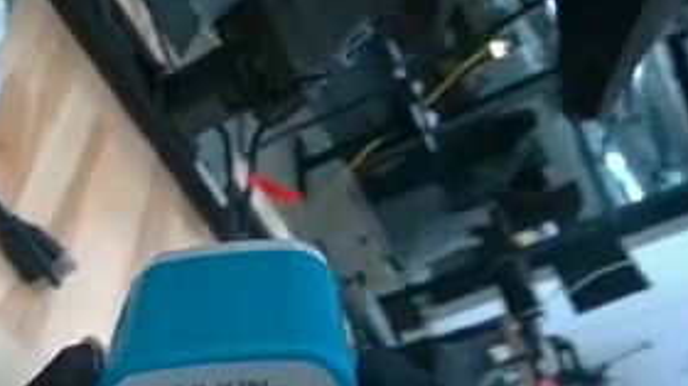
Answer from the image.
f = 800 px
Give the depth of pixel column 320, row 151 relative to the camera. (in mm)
About 4753 millimetres.
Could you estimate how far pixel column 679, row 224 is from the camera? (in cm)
Roughly 528.8 centimetres from the viewpoint.
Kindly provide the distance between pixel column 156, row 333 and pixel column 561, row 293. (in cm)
Best guess: 433.8 centimetres.
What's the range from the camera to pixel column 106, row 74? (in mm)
Its depth is about 578 millimetres.
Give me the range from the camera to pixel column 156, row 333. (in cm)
About 9.5 centimetres.
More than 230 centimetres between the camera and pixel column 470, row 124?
yes
